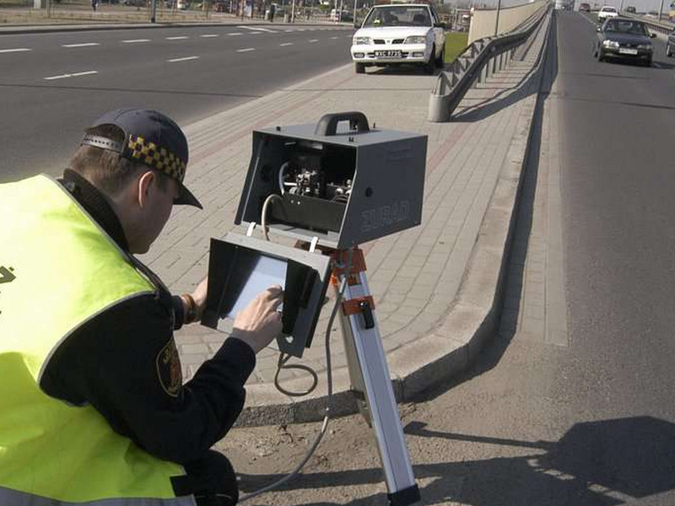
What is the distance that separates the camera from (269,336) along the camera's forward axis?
7.63 ft

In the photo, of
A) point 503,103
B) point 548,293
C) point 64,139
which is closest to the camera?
point 548,293

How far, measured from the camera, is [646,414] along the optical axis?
4.52 metres

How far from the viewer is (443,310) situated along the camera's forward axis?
542 cm

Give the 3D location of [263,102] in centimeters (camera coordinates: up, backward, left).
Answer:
(259, -1538, 127)

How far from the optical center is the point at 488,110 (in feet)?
51.4

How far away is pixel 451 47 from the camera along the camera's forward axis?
29204mm

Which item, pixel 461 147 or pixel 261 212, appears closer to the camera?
pixel 261 212

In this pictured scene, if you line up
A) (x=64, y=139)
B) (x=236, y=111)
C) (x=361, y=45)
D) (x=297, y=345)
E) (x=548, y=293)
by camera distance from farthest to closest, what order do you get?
(x=361, y=45), (x=236, y=111), (x=64, y=139), (x=548, y=293), (x=297, y=345)

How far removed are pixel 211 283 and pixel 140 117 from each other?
0.79 m

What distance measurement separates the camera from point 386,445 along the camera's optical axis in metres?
3.12

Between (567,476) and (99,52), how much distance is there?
21912mm

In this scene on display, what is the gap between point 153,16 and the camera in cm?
4483

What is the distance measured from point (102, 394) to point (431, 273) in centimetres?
452

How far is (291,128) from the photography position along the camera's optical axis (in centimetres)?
301

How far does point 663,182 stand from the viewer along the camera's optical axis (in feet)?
36.2

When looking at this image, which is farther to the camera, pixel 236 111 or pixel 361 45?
pixel 361 45

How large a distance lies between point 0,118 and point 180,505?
36.4ft

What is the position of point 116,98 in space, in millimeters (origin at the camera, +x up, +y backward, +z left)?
(2556, -14743, 3642)

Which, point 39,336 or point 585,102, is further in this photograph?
point 585,102

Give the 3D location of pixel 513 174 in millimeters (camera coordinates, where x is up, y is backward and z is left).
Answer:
(870, -9931, -1938)

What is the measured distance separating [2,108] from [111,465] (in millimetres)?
12043

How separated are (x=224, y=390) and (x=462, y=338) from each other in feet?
9.78
